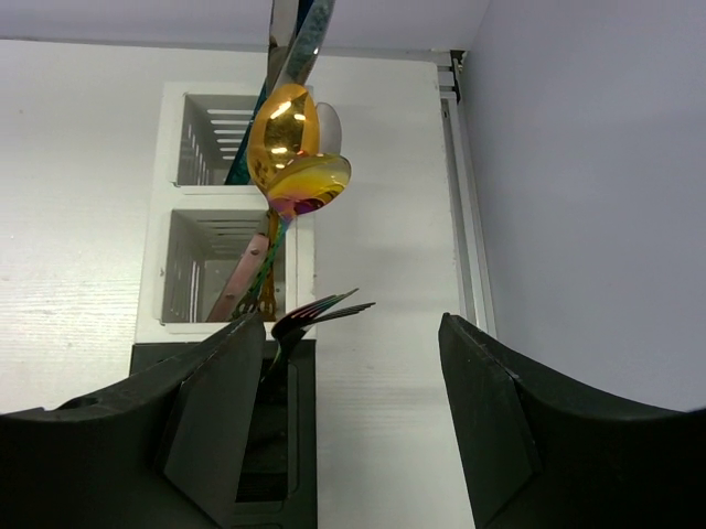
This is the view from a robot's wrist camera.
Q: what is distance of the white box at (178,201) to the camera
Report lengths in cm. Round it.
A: approx. 28 centimetres
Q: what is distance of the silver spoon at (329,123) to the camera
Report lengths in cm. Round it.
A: approx. 26 centimetres
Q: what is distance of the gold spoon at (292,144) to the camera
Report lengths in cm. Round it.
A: approx. 26 centimetres
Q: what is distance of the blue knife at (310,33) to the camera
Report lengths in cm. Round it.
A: approx. 27 centimetres
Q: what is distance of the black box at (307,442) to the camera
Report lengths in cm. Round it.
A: approx. 24 centimetres
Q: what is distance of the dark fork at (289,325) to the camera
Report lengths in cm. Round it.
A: approx. 24 centimetres
